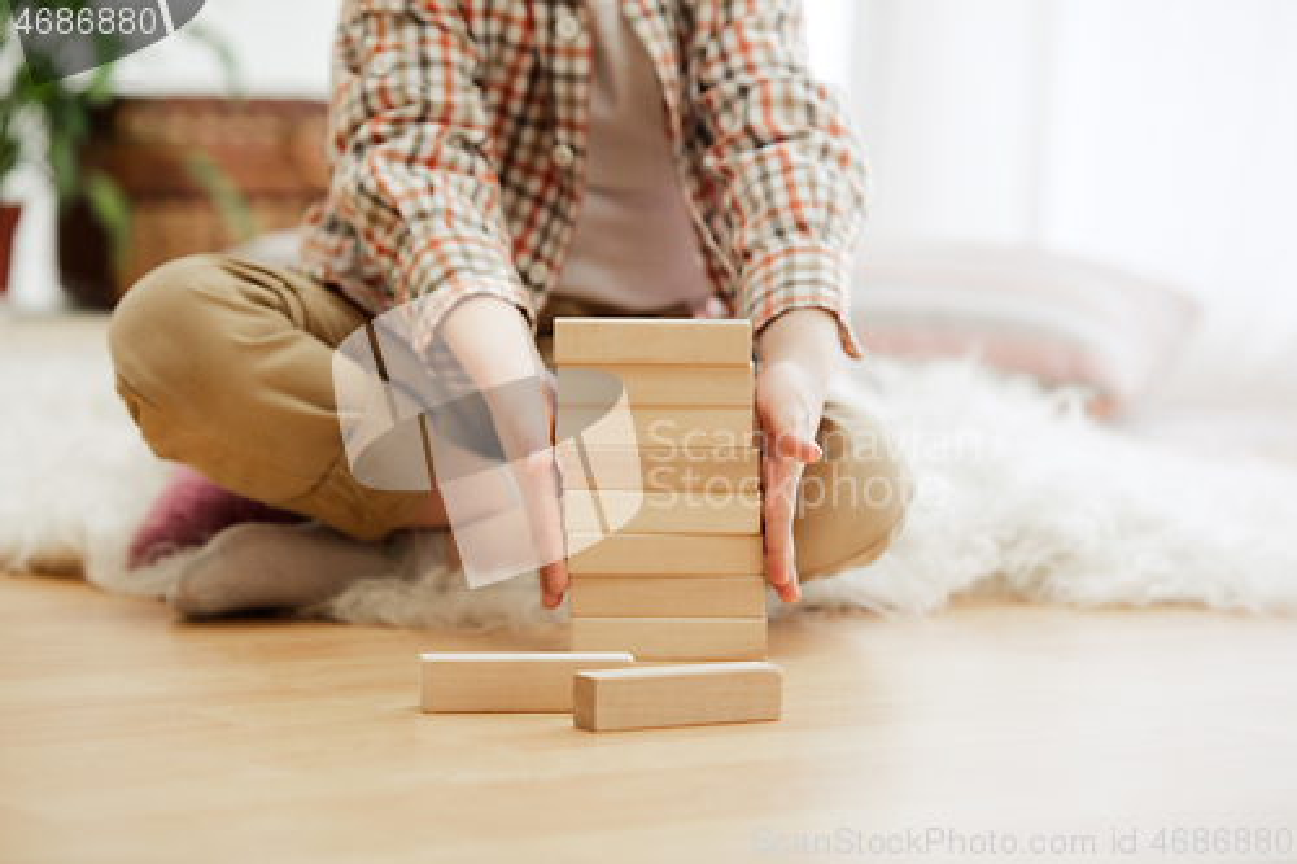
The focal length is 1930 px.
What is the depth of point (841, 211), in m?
0.833
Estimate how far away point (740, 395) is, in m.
0.743
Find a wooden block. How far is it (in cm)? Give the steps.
Position in the image: (507, 681)
Endpoints: (418, 688), (634, 662)
Size in pixels = √((634 - 418)² + (688 - 662)²) = 218 px
True size ≈ 7.7 cm
Distance = focal length × true size / size in pixels = 1930 × 7.7 / 218 = 68.2 cm
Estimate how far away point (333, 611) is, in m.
0.834
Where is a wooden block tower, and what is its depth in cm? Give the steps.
Position in the image: (660, 489)
Endpoints: (644, 320), (678, 660)
Size in pixels = √((678 - 644)² + (660 - 320)²) = 342 px
True size ≈ 13.2 cm
Distance = focal length × true size / size in pixels = 1930 × 13.2 / 342 = 74.5 cm
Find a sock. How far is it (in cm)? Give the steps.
Position in the image: (276, 569)
Endpoints: (172, 585), (403, 548)
Size in pixels = √((403 - 172)² + (585 - 548)²) = 234 px
True size ≈ 10.1 cm
Distance = focal length × true size / size in pixels = 1930 × 10.1 / 234 = 83.3 cm
